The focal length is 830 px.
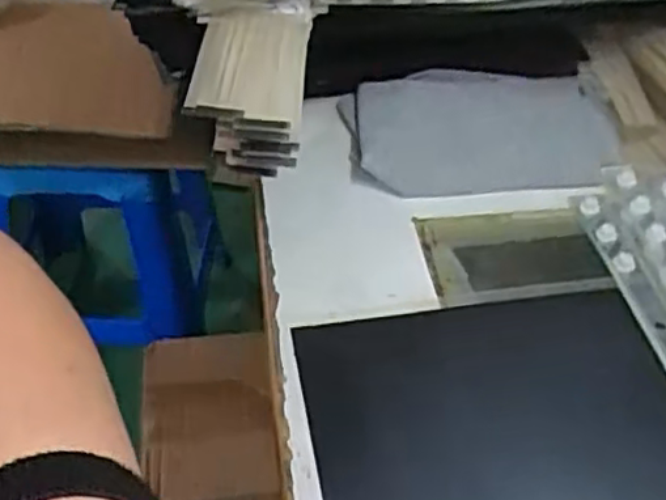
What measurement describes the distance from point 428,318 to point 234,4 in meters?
0.201

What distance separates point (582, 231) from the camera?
45.7 centimetres

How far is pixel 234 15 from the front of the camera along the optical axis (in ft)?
1.501

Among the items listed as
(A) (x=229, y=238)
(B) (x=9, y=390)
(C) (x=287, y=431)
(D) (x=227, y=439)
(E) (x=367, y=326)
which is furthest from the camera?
(A) (x=229, y=238)

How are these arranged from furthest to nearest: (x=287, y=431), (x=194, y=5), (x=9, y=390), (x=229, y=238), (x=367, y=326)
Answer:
1. (x=229, y=238)
2. (x=194, y=5)
3. (x=367, y=326)
4. (x=287, y=431)
5. (x=9, y=390)

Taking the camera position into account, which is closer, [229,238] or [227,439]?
[227,439]

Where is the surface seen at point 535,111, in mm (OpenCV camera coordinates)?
(126, -86, 522)

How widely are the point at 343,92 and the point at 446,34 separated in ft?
0.266

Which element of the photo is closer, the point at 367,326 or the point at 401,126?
the point at 367,326

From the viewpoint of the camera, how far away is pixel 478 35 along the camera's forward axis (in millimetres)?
506

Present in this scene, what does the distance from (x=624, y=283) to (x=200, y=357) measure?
2.854 ft

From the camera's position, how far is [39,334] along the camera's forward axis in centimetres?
30.4

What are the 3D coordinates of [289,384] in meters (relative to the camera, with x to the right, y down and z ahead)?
(-0.019, 0.060, 0.373)

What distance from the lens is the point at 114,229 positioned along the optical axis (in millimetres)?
1530

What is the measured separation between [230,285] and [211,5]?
1.227 metres

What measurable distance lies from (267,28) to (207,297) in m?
1.265

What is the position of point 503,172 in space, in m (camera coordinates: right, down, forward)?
(0.099, -0.045, 0.488)

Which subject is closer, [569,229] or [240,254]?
[569,229]

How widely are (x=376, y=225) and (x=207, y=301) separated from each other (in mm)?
1250

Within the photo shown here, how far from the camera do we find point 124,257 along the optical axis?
158.0cm

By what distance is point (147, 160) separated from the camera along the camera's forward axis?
107.0cm

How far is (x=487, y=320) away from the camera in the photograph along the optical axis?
40.8 cm

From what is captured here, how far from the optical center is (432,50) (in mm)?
519
